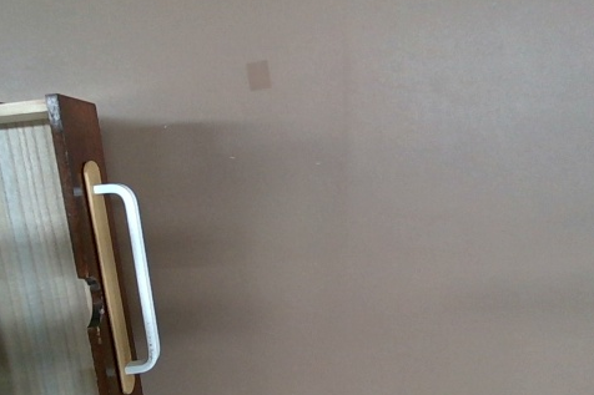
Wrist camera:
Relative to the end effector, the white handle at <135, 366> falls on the left.
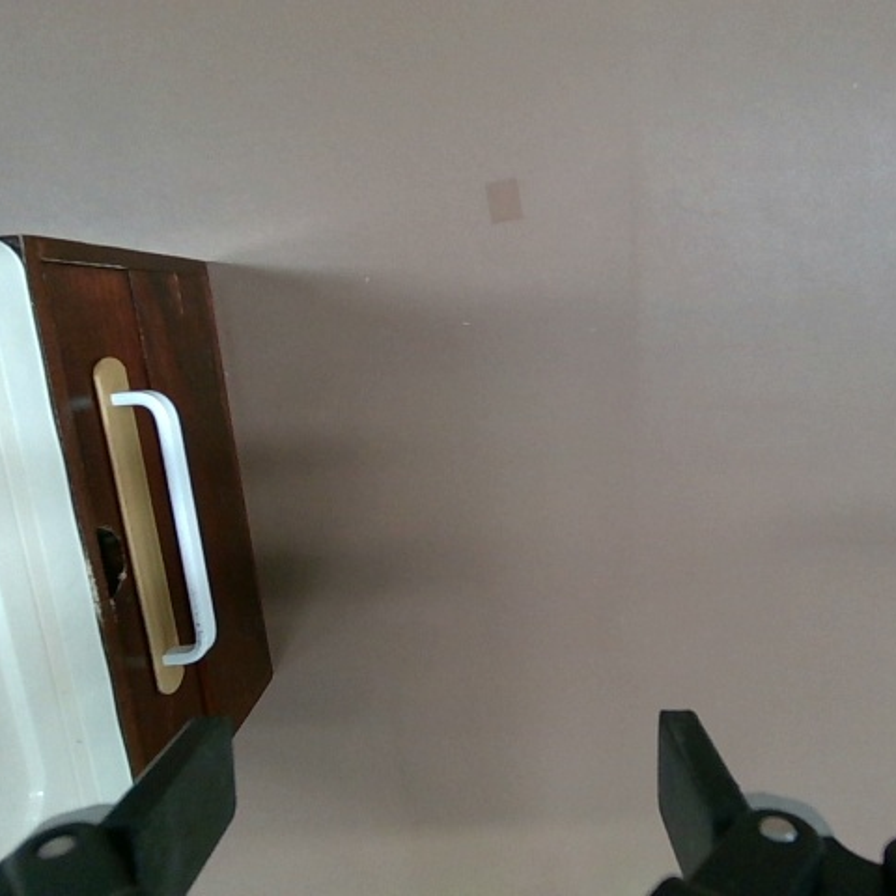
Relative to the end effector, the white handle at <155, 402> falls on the left.
